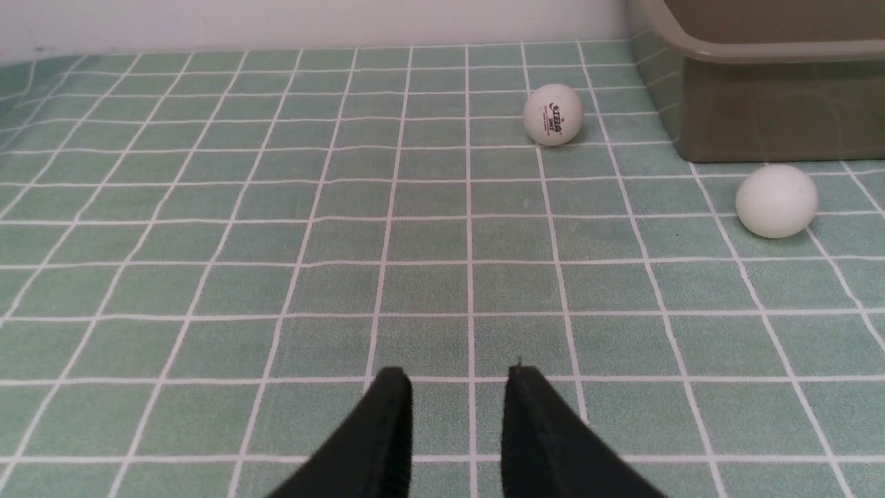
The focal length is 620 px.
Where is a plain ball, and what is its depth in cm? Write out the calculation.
Pixel: (777, 200)
Edge pixels: (776, 164), (776, 238)
Span in pixels = 238 - 164 = 74 px
Physical span ≈ 4.0 cm
Depth = focal length * physical span / span in pixels = 620 * 4.0 / 74 = 33.5 cm
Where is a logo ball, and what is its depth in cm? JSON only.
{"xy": [554, 114], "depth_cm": 40.2}
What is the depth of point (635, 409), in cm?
27.3
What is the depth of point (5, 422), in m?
0.276
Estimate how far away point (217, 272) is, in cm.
34.5
